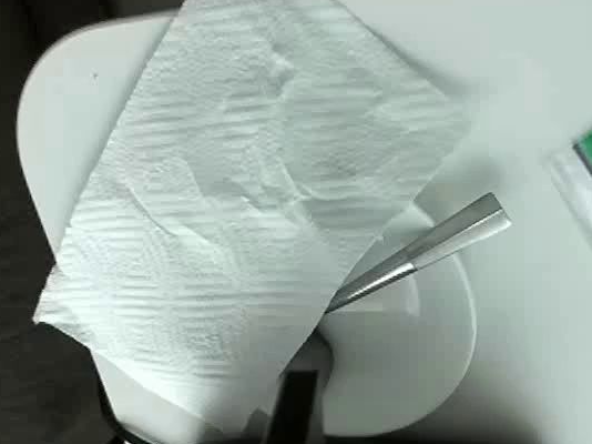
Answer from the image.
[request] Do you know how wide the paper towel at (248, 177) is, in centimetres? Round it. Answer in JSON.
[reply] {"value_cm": 16}
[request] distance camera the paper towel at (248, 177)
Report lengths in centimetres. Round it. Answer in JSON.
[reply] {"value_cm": 44}
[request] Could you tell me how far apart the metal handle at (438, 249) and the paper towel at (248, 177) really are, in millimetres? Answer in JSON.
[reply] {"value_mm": 109}
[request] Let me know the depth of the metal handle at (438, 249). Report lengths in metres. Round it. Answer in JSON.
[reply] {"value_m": 0.43}
